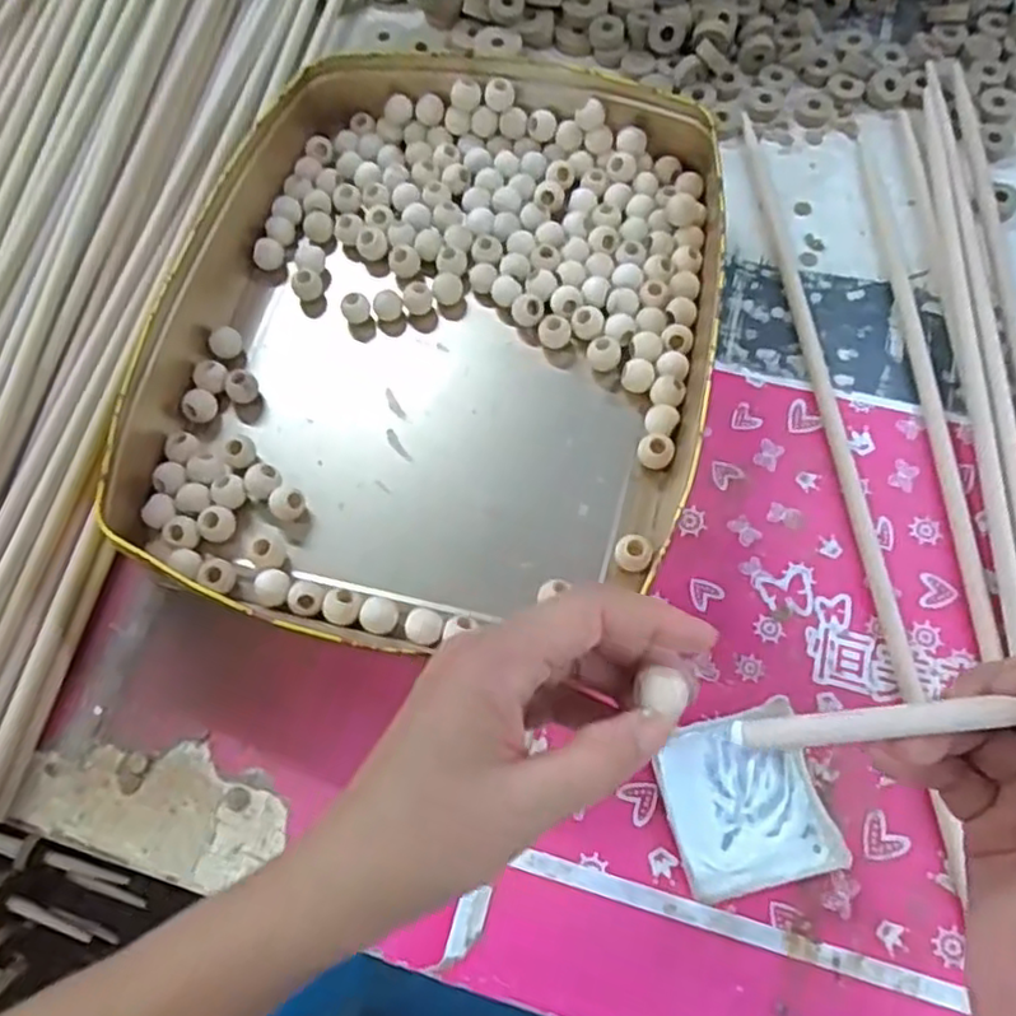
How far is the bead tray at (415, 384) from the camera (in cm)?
45.8
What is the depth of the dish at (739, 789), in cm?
37.4
